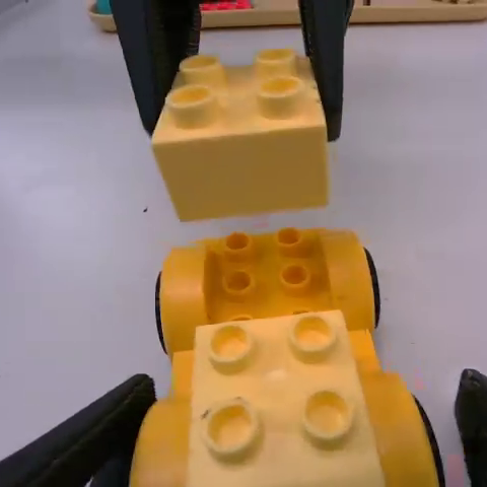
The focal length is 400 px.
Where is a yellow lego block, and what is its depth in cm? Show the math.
Position in the image: (291, 271)
Endpoints: (159, 299), (370, 272)
Size in the image = √((370 - 159)² + (299 - 272)²) = 213 px
Actual size ≈ 5.4 cm
Distance from the camera = focal length · actual size / size in the image = 400 · 5.4 / 213 = 10.1 cm
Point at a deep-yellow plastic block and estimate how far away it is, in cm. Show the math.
Position in the image: (238, 136)
Endpoints: (152, 142), (324, 124)
Size in the image = √((324 - 152)² + (142 - 124)²) = 173 px
Actual size ≈ 3.0 cm
Distance from the camera = focal length · actual size / size in the image = 400 · 3.0 / 173 = 6.9 cm
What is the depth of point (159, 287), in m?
0.10
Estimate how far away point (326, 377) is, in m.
0.07
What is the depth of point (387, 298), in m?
0.14
